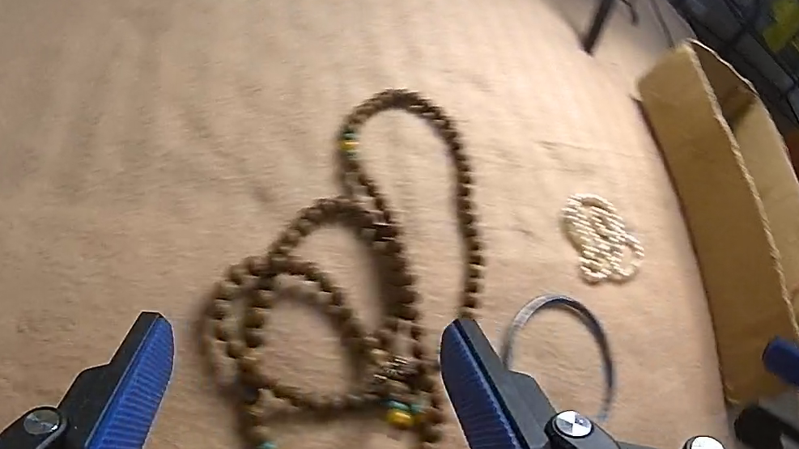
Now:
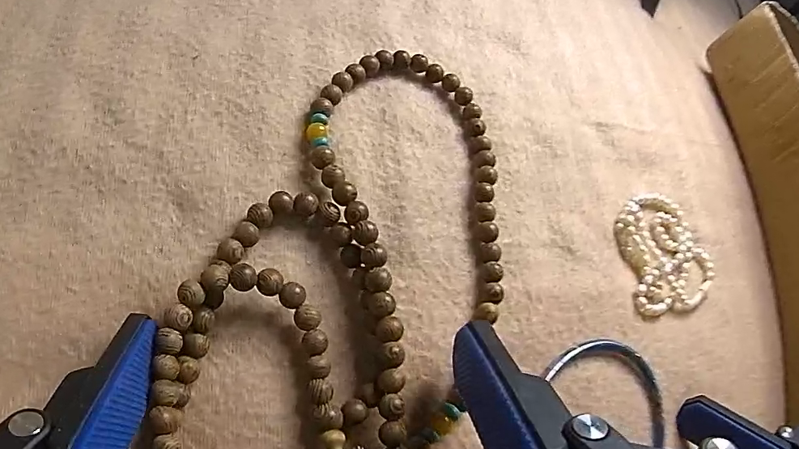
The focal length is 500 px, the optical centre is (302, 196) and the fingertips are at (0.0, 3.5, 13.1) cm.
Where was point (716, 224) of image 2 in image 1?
[643, 218]
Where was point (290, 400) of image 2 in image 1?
[343, 330]
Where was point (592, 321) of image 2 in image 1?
[548, 283]
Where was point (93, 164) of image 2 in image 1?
[191, 166]
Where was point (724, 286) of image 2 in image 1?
[653, 264]
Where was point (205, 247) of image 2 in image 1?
[280, 226]
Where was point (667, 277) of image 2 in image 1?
[604, 254]
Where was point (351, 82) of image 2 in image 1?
[370, 112]
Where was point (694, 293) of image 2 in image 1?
[627, 267]
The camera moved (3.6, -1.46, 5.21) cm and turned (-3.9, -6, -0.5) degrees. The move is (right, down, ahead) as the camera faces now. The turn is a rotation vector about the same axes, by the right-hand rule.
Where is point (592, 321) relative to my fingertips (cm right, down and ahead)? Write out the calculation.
In image 1: (548, 283)
Lens distortion: too large to triangulate
Depth ≈ 14.1 cm
Right of the camera ≈ 9.6 cm
Down from the camera ≈ 4.1 cm
Offset = (right, down, depth) − fingertips = (9.6, 4.1, 14.1) − (0.0, 3.5, 13.1) = (9.6, 0.6, 1.0) cm
Would closing now pinch that exact spot? no
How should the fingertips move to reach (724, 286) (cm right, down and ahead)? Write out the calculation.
In image 1: (653, 264)
Lens distortion: too large to triangulate
Depth ≈ 16.3 cm
Right of the camera ≈ 19.1 cm
Down from the camera ≈ 4.1 cm
Offset = (right, down, depth) − fingertips = (19.1, 4.1, 16.3) − (0.0, 3.5, 13.1) = (19.1, 0.6, 3.2) cm
Would closing now pinch that exact spot? no
